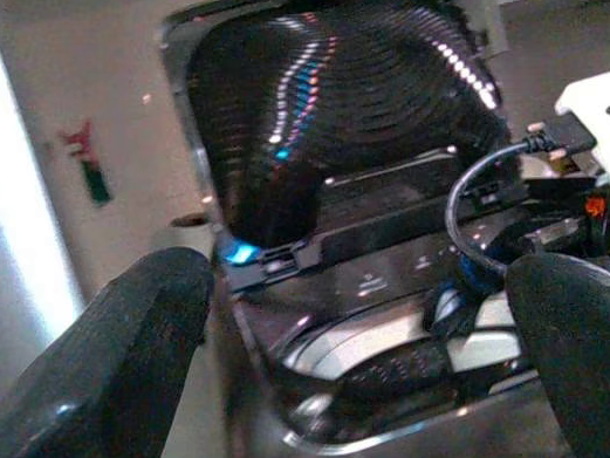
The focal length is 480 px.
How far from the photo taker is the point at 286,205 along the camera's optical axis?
0.61m

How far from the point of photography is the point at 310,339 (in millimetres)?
640

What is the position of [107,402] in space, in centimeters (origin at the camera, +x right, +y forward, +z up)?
(-2.6, 6.1, -2.2)

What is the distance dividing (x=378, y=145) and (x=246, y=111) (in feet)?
0.58

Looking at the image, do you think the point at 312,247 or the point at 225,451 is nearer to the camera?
the point at 225,451

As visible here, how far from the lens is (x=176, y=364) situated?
8.3 centimetres

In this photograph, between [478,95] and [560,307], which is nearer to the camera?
[560,307]

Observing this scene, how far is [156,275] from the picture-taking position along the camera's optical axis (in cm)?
8.2

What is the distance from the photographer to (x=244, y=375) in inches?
13.84

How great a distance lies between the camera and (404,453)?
285 mm

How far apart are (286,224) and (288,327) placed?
13.6 centimetres

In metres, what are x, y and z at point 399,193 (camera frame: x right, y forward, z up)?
(0.141, 0.685, 0.051)

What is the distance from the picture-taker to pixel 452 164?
2.200 ft

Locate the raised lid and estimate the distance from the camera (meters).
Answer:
(327, 100), 0.608 meters

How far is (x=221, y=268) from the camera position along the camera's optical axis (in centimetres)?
62.9

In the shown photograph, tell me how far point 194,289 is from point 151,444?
0.03 metres

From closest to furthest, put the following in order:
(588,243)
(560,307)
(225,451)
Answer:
(560,307) < (588,243) < (225,451)

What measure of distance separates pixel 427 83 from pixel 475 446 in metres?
0.49
